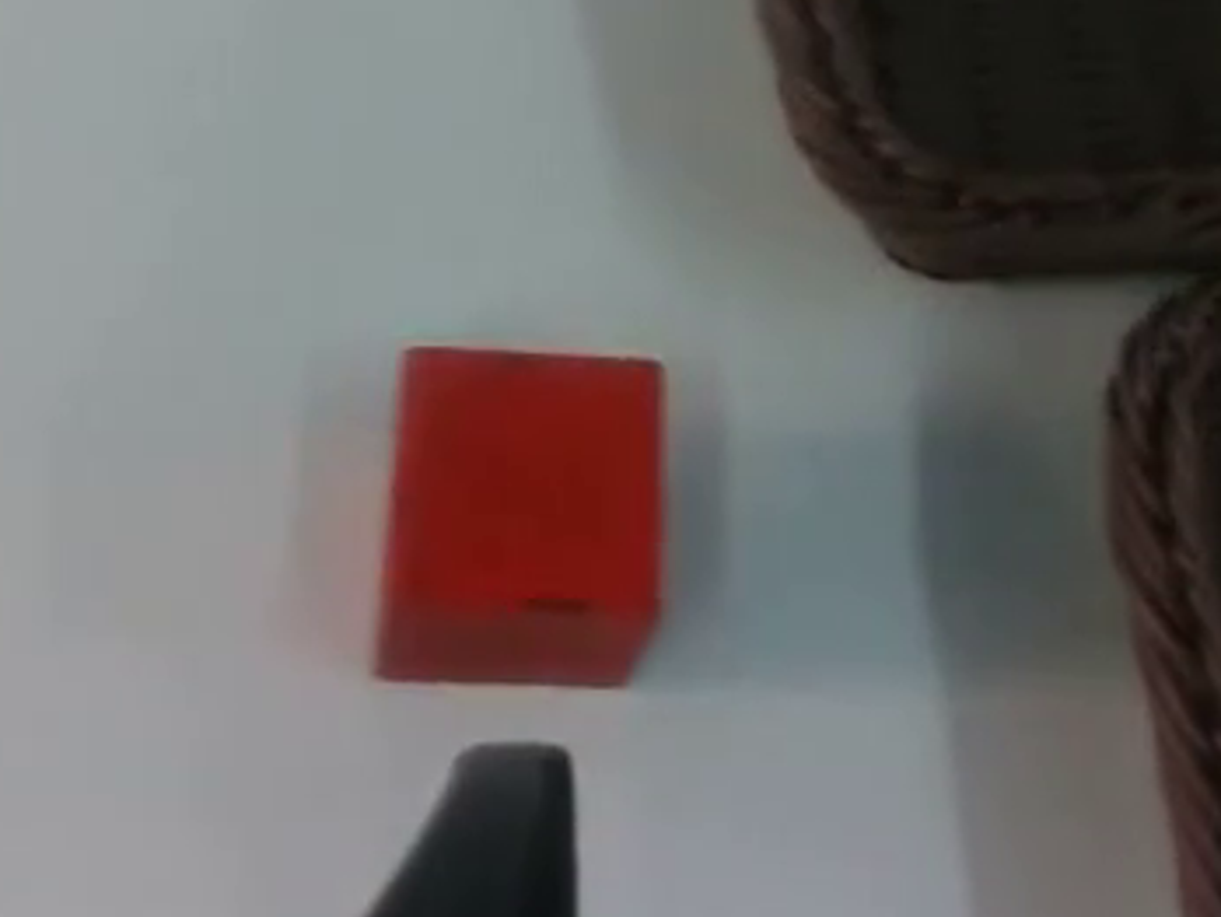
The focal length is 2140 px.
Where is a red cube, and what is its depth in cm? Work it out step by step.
Location: (530, 491)
Edges: (516, 682), (534, 353)
Apparent size = sqrt((534 - 516)^2 + (682 - 353)^2) = 329 px
Real size: about 6.2 cm
Depth = focal length * real size / apparent size = 2140 * 6.2 / 329 = 40.3 cm
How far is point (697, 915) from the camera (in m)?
0.397
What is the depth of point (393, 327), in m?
0.443
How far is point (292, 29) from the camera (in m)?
0.472
